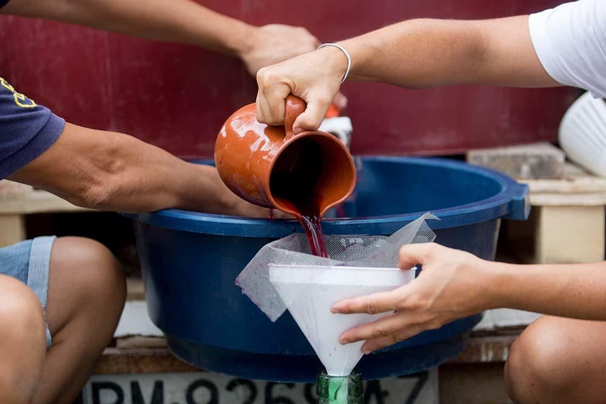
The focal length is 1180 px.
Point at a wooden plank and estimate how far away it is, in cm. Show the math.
Position in the image: (169, 363)
Edges: (99, 360), (508, 347)
Size in the image = sqrt((508 - 99)^2 + (360 - 347)^2) = 409 px
Real size: about 61.7 cm
Distance = focal length * real size / size in the image = 1180 * 61.7 / 409 = 178.0 cm
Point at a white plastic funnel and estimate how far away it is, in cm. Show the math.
Position in the image: (323, 295)
Edges: (288, 307), (413, 277)
Size in the image = sqrt((413 - 288)^2 + (307 - 277)^2) = 129 px
Real size: about 14.5 cm
Distance = focal length * real size / size in the image = 1180 * 14.5 / 129 = 132.6 cm
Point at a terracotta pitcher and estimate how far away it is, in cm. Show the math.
Position in the image: (283, 163)
Edges: (217, 140), (354, 186)
Size in the image = sqrt((354 - 217)^2 + (186 - 140)^2) = 145 px
Real size: about 18.1 cm
Distance = focal length * real size / size in the image = 1180 * 18.1 / 145 = 147.3 cm
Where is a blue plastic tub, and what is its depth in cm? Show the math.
Position in the image: (231, 241)
Edges: (152, 314), (528, 205)
Size in the image = sqrt((528 - 152)^2 + (314 - 205)^2) = 391 px
Real size: about 52.6 cm
Distance = focal length * real size / size in the image = 1180 * 52.6 / 391 = 158.7 cm
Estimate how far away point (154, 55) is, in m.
2.031
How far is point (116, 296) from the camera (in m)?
1.647
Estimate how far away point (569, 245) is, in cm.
194.0
